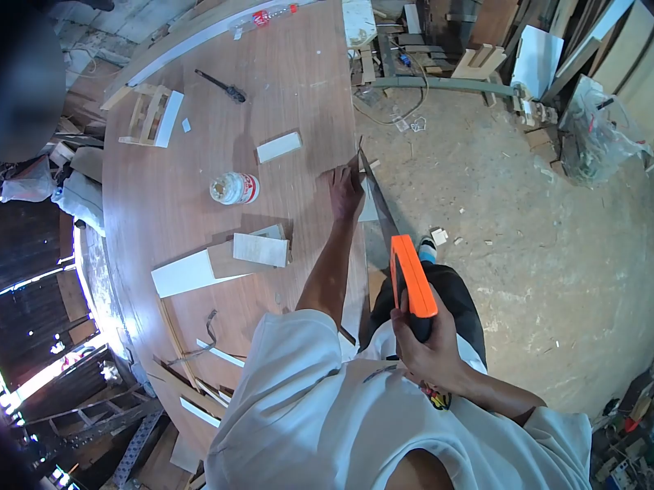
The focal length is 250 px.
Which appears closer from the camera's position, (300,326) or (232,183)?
(300,326)

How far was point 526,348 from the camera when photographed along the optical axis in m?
1.277

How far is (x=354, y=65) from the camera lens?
1196 millimetres

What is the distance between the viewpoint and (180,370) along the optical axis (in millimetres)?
846

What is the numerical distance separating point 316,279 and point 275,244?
0.256m

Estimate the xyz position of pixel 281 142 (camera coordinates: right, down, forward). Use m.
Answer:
(-0.119, -0.261, 0.598)

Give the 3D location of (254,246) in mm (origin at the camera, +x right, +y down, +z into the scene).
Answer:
(-184, 4, 619)

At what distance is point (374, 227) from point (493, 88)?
3.607ft

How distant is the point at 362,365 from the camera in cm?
33.4

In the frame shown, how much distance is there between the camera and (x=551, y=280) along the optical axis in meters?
1.168

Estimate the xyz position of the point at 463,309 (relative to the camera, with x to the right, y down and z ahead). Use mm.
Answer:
(387, 183, 625)

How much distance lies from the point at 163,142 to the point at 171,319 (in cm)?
65.6

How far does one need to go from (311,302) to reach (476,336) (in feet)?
1.499

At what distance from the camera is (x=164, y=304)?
2.672ft

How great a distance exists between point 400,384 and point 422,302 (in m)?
0.113

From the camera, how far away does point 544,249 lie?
3.727 ft

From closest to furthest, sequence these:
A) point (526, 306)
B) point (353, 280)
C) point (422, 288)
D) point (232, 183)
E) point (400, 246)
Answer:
point (422, 288)
point (400, 246)
point (232, 183)
point (353, 280)
point (526, 306)

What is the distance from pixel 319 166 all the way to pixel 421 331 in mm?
479

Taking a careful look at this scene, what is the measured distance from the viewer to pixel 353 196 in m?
0.543

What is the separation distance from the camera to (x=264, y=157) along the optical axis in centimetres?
61.6

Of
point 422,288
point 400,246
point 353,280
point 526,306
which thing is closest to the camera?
point 422,288

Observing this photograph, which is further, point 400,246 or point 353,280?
point 353,280

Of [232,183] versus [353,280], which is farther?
[353,280]
